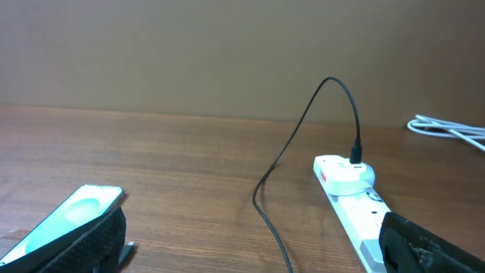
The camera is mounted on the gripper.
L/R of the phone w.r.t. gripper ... left
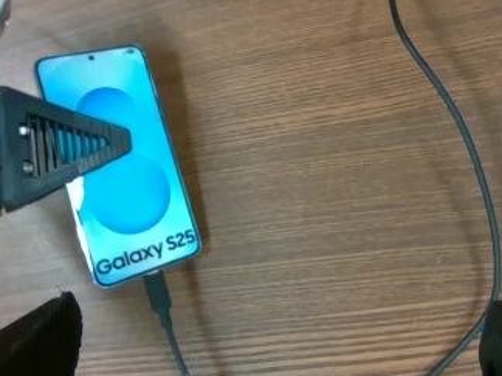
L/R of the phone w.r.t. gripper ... left
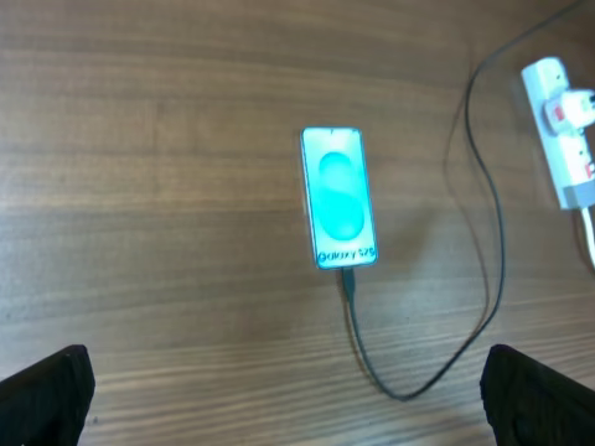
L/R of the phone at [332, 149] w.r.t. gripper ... right
